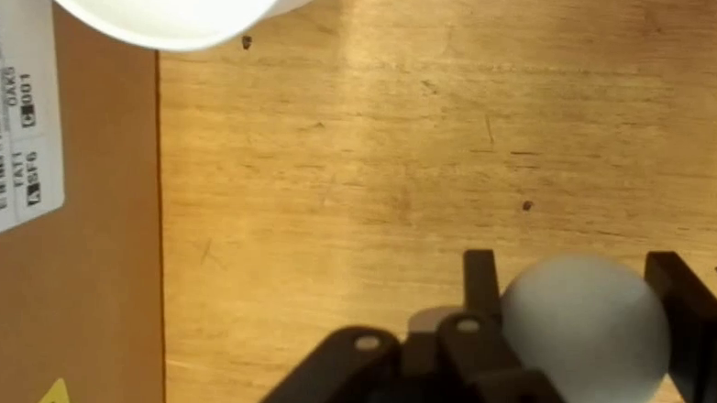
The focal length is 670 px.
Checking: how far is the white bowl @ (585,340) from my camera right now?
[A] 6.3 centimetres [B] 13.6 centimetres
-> B
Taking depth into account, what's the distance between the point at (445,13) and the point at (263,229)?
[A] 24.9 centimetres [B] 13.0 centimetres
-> B
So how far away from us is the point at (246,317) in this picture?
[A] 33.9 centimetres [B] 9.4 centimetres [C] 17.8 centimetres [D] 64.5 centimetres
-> A
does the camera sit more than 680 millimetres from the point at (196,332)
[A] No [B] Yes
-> A
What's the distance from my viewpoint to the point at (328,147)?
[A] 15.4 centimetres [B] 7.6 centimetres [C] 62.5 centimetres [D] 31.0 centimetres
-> D
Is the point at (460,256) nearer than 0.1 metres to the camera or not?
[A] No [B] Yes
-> A
